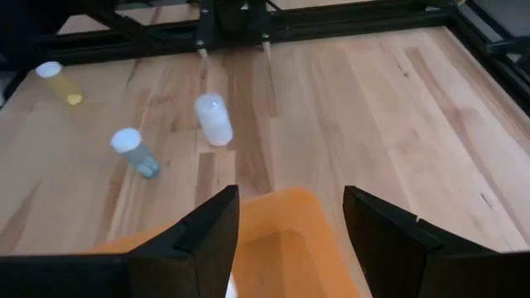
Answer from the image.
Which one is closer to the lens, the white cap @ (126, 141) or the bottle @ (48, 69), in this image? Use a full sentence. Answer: Weighing the white cap @ (126, 141) against the bottle @ (48, 69) for camera distance, the nearer is the white cap.
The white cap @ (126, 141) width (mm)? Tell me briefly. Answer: The white cap @ (126, 141) is roughly 29 millimeters across.
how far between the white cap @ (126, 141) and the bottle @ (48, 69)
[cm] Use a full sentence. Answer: Between the white cap @ (126, 141) and the bottle @ (48, 69), the distance is 20.2 centimeters.
